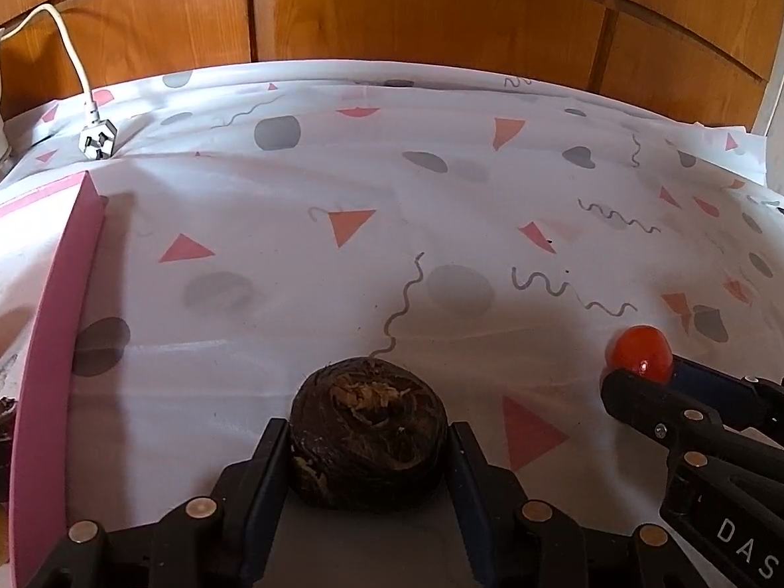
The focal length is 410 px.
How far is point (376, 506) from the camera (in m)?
0.10
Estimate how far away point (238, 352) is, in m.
0.14
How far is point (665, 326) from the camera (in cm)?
16.5
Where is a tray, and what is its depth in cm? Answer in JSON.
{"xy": [22, 261], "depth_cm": 16.5}
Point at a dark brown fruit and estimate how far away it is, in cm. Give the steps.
Position in the image: (368, 425)
Edges: (290, 426), (443, 442)
Size in pixels = √((443 - 290)² + (442 - 426)²) = 154 px
Actual size ≈ 4.1 cm
Depth = focal length × actual size / size in pixels = 410 × 4.1 / 154 = 10.9 cm
